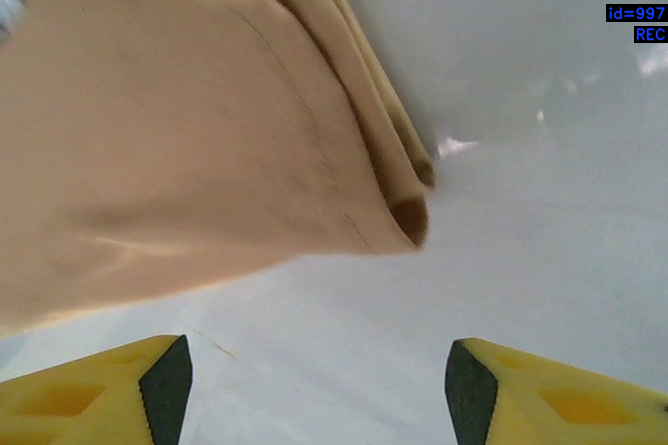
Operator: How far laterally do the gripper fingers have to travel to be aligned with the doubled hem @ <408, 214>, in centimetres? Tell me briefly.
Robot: 2.4 cm to the right, roughly.
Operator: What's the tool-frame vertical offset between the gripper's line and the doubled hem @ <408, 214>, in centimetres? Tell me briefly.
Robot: Approximately 1.7 cm up.
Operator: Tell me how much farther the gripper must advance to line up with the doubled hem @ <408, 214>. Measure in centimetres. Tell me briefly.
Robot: The doubled hem @ <408, 214>: 3.4 cm.
